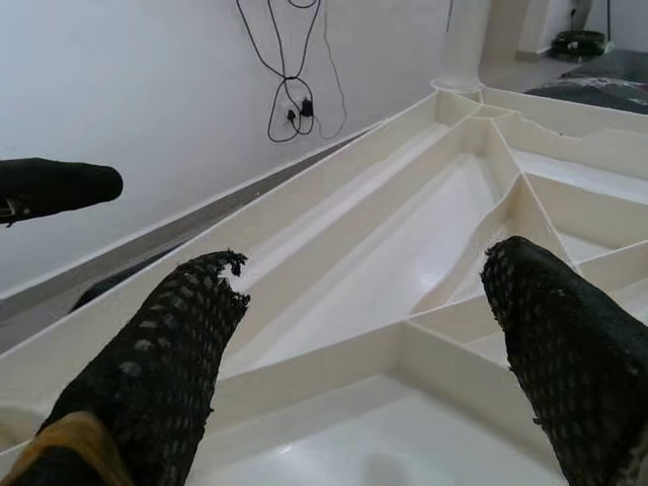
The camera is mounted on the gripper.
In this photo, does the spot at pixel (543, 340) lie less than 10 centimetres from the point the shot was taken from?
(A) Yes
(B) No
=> (A) Yes
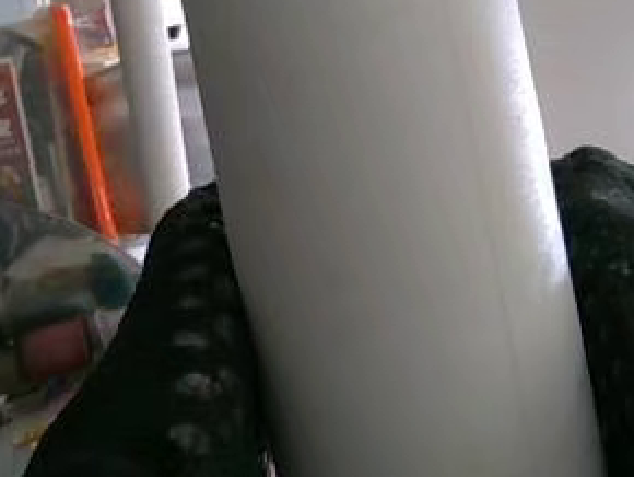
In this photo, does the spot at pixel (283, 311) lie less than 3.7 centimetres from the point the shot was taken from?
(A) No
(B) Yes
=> (A) No
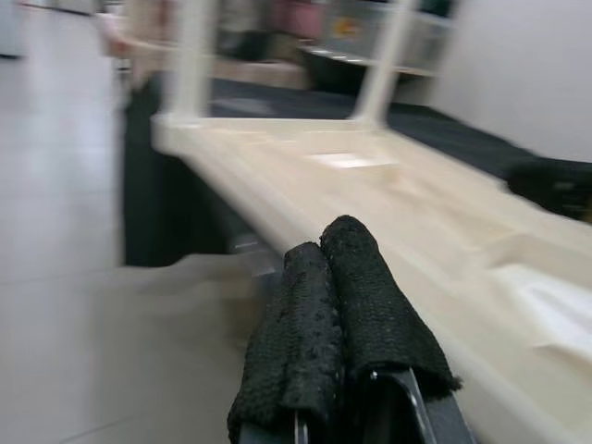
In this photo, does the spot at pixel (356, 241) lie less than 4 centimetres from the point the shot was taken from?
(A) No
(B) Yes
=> (A) No
